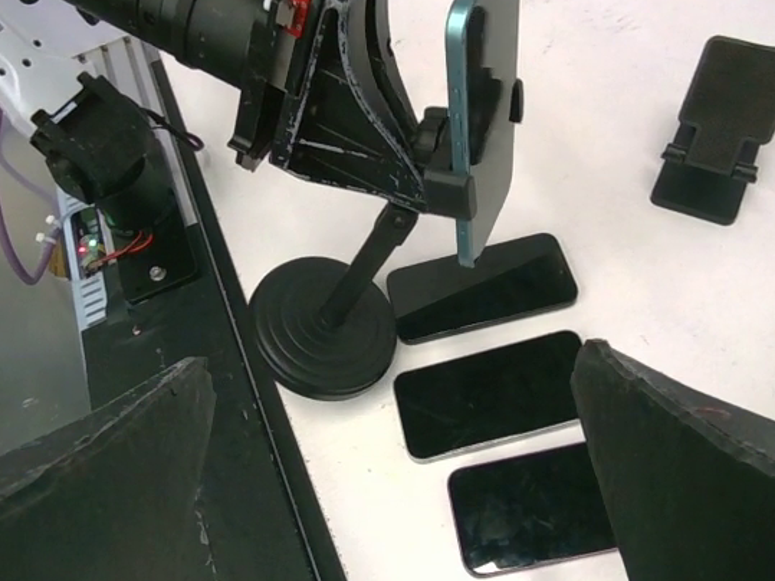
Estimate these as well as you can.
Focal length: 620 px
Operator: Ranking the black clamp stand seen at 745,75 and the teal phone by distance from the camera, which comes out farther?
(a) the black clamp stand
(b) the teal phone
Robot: a
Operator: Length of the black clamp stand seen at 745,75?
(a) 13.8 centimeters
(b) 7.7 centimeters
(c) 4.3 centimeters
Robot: a
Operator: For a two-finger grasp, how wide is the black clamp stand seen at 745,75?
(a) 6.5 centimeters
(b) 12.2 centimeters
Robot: a
